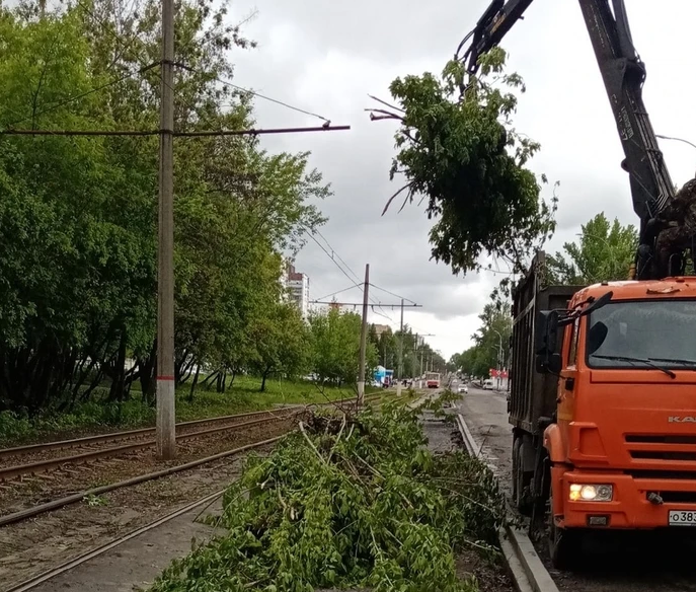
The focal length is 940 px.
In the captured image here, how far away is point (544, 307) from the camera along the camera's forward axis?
11.3 m

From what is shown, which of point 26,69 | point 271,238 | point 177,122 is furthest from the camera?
point 271,238

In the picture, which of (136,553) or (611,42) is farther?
(611,42)

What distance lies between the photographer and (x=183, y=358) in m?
38.6

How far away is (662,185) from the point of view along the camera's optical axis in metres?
10.5

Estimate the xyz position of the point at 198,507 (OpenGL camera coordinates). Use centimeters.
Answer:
(-199, -280, -1245)

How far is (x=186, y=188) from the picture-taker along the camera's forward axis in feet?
87.5

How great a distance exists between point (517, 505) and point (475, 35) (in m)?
6.47

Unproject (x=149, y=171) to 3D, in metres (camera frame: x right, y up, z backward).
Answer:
(-5.26, 3.28, -24.87)

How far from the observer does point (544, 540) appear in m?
10.3

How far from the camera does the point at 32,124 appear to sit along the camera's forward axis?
828 inches

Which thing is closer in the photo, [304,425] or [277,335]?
[304,425]

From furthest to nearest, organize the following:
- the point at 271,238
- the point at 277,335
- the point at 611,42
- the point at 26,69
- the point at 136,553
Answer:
1. the point at 277,335
2. the point at 271,238
3. the point at 26,69
4. the point at 611,42
5. the point at 136,553

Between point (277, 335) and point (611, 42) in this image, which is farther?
point (277, 335)

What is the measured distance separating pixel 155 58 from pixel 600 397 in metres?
22.7

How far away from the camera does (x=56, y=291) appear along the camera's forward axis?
22.8 meters

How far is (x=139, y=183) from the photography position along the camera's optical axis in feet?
81.0

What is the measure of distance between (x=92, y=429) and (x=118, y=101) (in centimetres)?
931

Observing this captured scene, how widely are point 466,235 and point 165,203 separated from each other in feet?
22.9

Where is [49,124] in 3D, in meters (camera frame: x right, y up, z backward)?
(-6.76, 3.88, -21.23)

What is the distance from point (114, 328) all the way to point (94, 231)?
531 centimetres

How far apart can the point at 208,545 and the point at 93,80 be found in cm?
1671

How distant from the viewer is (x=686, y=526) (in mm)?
7770
